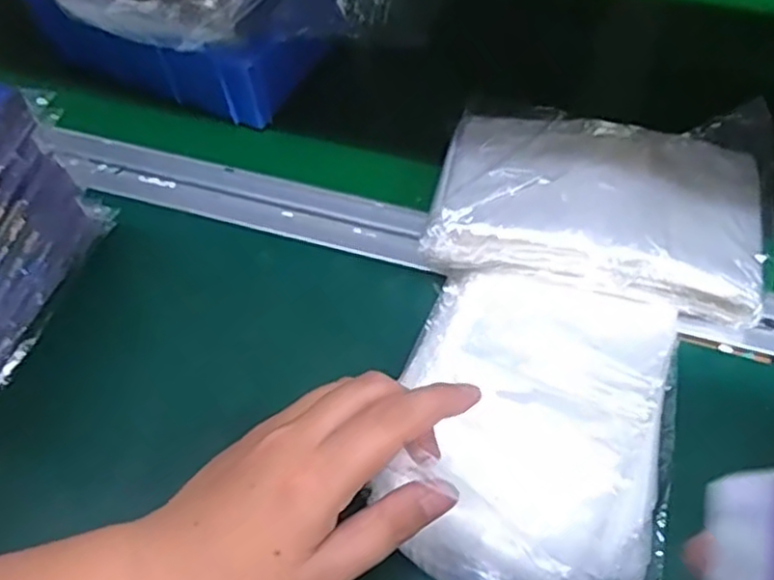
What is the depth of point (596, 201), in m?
0.407
